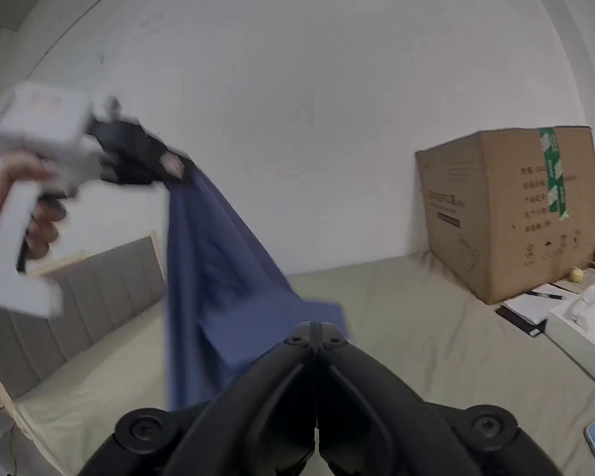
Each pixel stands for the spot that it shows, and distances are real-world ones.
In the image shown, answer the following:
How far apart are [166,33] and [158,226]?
1267 millimetres

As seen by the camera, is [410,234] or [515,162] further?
[410,234]

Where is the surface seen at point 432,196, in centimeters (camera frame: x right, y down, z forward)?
(58.7, -17.6, 96.6)

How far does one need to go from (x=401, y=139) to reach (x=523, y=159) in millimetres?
667

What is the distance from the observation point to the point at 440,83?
3.105ft

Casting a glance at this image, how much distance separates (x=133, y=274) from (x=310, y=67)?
4.624ft

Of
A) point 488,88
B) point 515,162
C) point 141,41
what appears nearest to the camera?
point 515,162

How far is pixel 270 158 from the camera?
1.186m

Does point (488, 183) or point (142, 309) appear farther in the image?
point (142, 309)

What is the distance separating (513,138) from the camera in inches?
17.89

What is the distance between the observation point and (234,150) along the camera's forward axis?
1205 mm

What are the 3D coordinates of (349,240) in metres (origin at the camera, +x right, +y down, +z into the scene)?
(0.260, 0.012, 1.216)

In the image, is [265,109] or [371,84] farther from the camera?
[265,109]

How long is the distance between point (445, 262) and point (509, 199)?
48.3cm

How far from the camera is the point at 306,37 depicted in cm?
100.2

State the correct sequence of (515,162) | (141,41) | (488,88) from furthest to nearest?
(141,41)
(488,88)
(515,162)

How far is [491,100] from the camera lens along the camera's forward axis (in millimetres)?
907

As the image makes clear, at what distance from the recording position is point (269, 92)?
3.632 ft

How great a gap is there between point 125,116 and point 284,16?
3.846 ft

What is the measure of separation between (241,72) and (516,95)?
5.077 ft

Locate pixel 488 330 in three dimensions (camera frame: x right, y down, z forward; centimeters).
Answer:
(47.2, 24.2, 47.3)

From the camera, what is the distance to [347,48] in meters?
0.986

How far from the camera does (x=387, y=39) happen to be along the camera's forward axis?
935mm
